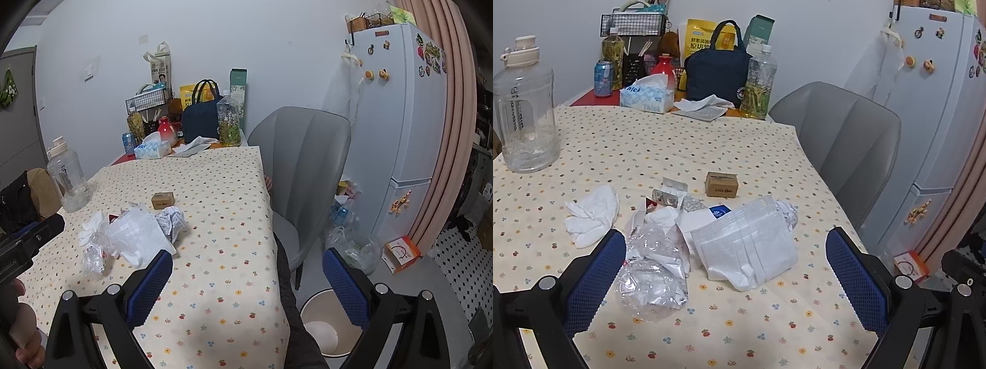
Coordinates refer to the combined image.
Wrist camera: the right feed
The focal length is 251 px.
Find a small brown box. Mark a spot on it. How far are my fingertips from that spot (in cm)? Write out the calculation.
Where the fingertips would meet: at (723, 226), depth ~ 13.1 cm
Small brown box: at (722, 183), depth ~ 37.9 cm
Ahead = object depth - fingertip depth = 37.9 - 13.1 = 24.8 cm
Right of the fingertips ~ -0.1 cm
Down from the fingertips ~ -0.1 cm
Straight-line distance = sqrt(ahead**2 + right**2 + down**2) = sqrt(24.8**2 + (-0.1)**2 + (-0.1)**2) = 24.8 cm
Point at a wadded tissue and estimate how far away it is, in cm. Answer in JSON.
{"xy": [594, 215], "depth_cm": 28.3}
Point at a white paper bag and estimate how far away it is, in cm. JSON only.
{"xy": [749, 246], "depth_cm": 24.7}
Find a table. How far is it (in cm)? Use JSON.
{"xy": [724, 368], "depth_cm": 16.5}
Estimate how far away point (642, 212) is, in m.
0.29
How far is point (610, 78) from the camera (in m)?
0.73
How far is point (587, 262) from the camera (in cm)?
7.7
